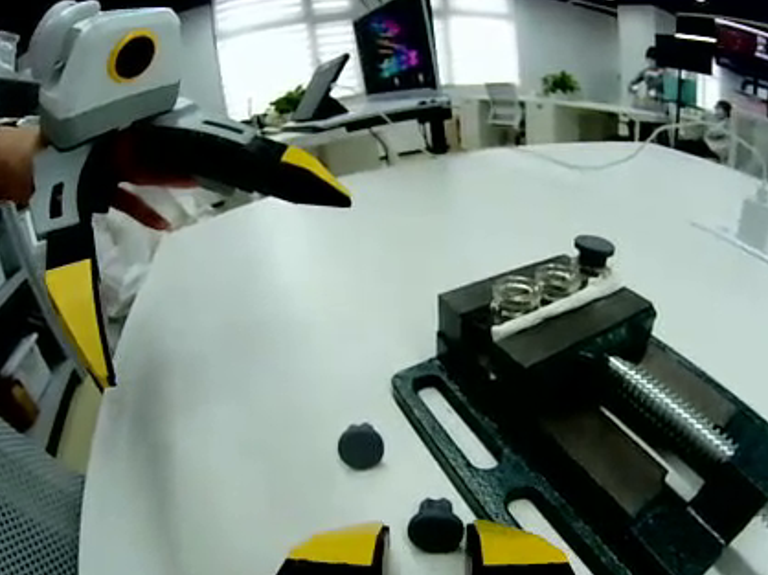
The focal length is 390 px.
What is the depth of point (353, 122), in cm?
60.2
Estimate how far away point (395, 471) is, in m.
0.150
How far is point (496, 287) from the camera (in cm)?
16.2
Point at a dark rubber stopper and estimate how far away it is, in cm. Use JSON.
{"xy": [361, 447], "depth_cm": 14.9}
